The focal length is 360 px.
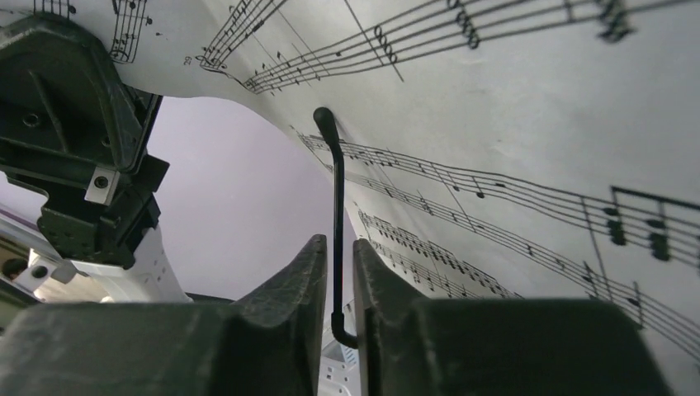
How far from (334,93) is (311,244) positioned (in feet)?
0.175

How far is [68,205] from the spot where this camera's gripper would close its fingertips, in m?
0.225

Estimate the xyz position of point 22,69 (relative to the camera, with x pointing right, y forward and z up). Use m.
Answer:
(-0.106, 0.116, 0.044)

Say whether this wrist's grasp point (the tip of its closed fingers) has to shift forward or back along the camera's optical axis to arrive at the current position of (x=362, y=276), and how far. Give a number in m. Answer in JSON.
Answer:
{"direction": "back", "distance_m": 0.050}

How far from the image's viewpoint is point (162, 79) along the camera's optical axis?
0.132 meters

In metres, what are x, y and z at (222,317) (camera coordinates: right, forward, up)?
(-0.012, 0.035, -0.011)

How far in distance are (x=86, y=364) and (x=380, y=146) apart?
0.099 meters

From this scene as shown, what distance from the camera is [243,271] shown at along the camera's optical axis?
2.527 ft

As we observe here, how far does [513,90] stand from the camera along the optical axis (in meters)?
0.064

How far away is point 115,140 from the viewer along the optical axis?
5.75 inches

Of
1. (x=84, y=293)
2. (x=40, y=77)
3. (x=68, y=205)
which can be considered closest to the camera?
(x=40, y=77)

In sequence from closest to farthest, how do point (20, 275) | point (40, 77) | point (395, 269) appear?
point (40, 77) < point (395, 269) < point (20, 275)

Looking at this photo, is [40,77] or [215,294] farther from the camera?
[215,294]

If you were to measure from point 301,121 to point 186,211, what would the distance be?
1.976 ft

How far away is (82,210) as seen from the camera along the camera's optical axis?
10.18 inches

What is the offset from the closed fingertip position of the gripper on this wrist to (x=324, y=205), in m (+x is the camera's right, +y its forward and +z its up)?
(-0.040, 0.595, 0.011)

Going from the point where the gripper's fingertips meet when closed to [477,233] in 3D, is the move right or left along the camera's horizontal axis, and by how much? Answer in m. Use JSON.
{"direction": "right", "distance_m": 0.044}

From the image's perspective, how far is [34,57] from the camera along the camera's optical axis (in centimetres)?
10.9

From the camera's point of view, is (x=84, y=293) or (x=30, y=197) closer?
(x=30, y=197)

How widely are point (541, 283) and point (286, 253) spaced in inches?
27.83

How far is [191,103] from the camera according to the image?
58.7 cm

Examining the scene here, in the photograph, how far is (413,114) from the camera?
0.302 feet

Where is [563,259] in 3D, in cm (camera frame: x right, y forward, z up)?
(5.3, 8.6, -1.4)

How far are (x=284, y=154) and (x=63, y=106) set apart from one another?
1.759 ft

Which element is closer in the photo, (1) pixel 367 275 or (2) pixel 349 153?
(1) pixel 367 275

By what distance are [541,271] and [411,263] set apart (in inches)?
3.21

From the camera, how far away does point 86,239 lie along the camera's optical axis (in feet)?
0.881
